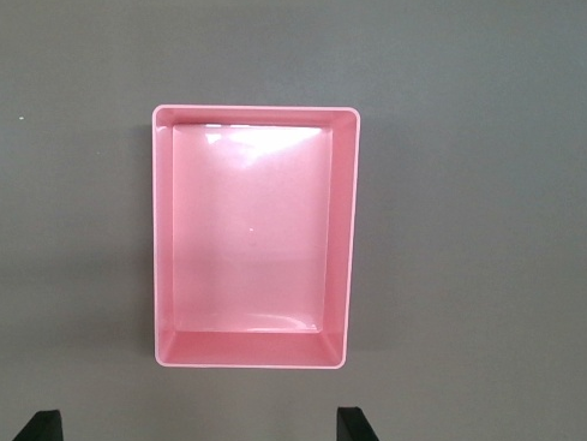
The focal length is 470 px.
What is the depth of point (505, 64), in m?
0.613
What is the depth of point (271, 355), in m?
0.617
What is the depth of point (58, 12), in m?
0.607
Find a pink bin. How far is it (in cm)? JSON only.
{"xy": [348, 233], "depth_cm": 56.7}
